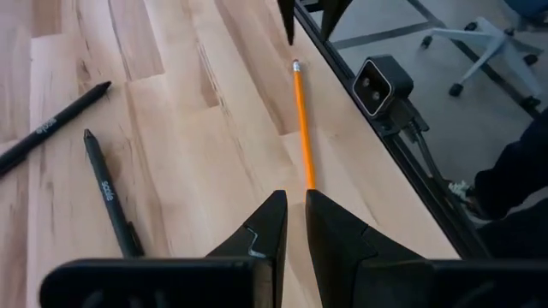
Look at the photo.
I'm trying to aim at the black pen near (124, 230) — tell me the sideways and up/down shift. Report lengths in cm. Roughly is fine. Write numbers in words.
left: thirteen centimetres, then down: seven centimetres
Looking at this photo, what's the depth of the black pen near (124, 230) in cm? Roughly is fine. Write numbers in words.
twenty-one centimetres
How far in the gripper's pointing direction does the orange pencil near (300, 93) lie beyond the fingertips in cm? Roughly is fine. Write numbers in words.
twenty-one centimetres
